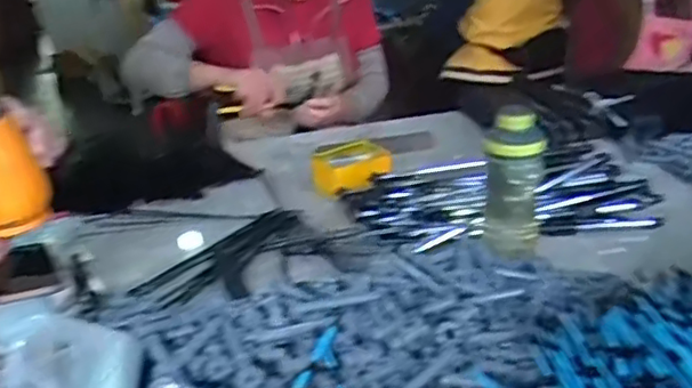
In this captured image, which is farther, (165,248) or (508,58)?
(508,58)

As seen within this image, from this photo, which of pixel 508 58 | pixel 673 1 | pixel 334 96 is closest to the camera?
pixel 334 96

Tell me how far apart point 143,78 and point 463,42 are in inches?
42.96

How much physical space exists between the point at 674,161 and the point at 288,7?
2.607ft

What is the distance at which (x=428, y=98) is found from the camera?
7.869 ft

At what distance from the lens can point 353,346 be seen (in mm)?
667

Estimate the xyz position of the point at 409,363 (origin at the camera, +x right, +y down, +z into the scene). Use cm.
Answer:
(5.9, 15.7, 64.8)

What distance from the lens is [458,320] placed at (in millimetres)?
690

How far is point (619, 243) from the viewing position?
3.032 ft

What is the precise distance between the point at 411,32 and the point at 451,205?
151.7 centimetres

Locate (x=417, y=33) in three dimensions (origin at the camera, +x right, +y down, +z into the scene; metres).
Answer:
(0.235, -0.529, 2.311)

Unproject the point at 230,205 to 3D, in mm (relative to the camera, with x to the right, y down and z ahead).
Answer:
(-171, 18, 1035)

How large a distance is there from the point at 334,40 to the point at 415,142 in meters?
0.381

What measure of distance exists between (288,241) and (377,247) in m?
0.120

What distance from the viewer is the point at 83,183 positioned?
1111mm

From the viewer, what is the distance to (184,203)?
1.060 metres

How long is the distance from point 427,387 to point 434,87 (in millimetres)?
1816

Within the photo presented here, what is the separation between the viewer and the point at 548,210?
36.91 inches

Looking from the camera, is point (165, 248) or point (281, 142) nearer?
point (165, 248)

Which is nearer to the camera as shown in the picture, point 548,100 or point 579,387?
point 579,387

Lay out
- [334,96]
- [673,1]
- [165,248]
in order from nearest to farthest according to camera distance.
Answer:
[165,248], [334,96], [673,1]

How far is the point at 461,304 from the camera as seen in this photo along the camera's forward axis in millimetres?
717

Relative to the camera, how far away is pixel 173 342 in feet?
2.182
